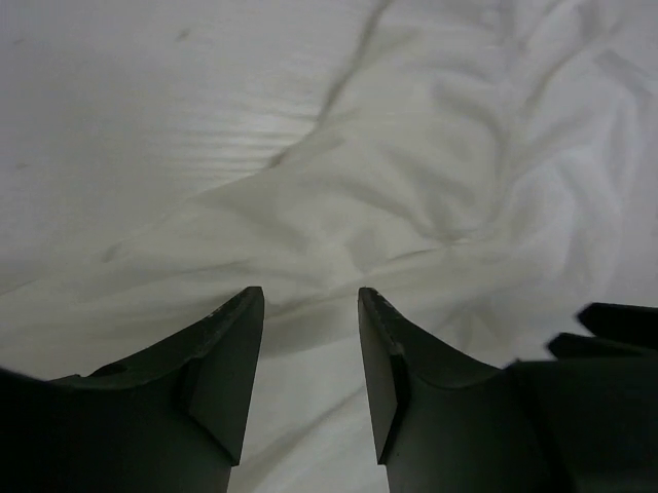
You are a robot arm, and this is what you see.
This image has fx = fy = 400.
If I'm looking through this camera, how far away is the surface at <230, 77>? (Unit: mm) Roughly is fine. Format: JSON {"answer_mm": 161}
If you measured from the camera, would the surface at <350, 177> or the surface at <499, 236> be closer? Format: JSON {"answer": "surface at <350, 177>"}
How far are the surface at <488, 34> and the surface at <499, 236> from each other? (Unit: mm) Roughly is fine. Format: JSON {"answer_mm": 107}
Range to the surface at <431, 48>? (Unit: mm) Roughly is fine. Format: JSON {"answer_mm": 196}
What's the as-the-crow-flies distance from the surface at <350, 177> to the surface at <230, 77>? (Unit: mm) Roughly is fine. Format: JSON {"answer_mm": 66}
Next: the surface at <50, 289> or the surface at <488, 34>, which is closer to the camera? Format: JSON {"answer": "surface at <50, 289>"}
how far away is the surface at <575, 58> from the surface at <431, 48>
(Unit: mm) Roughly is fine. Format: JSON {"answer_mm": 104}
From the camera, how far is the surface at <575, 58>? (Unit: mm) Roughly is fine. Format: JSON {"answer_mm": 234}
